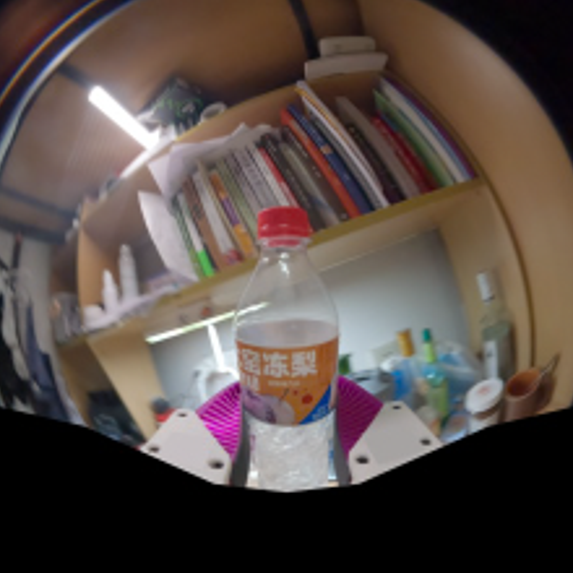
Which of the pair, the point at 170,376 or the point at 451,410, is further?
the point at 170,376

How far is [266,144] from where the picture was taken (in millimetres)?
403

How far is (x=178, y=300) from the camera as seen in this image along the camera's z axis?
370mm

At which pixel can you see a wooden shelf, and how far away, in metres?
[386,225], 0.338 metres

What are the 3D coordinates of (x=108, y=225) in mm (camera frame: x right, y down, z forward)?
(-571, -195, 536)

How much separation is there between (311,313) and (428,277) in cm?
65.4

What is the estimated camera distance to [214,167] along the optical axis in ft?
1.402

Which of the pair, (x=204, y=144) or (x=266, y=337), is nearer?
(x=266, y=337)

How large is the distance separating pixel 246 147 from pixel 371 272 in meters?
0.485

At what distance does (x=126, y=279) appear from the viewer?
55.9cm

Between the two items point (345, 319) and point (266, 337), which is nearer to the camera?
point (266, 337)

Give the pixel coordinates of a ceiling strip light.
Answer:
[115,113]

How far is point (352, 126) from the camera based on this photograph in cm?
35.9

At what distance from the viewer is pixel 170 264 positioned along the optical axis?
404mm

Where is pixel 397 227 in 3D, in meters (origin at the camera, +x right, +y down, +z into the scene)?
(0.210, -0.111, 0.385)

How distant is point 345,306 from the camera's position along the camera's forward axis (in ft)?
2.200

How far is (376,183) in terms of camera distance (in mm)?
306

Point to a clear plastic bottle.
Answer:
(290, 360)

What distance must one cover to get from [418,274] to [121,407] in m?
1.109

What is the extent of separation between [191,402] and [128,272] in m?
0.492
